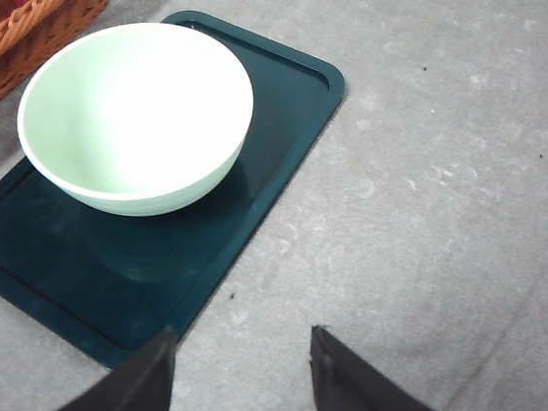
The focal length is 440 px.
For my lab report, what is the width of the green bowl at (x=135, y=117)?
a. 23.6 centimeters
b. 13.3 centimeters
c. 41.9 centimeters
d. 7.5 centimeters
b
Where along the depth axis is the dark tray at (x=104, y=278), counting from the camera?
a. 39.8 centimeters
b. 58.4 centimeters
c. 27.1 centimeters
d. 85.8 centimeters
c
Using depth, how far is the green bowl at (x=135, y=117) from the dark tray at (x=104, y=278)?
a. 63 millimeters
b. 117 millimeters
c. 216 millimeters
b
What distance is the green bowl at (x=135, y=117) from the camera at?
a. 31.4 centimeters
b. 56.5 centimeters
a
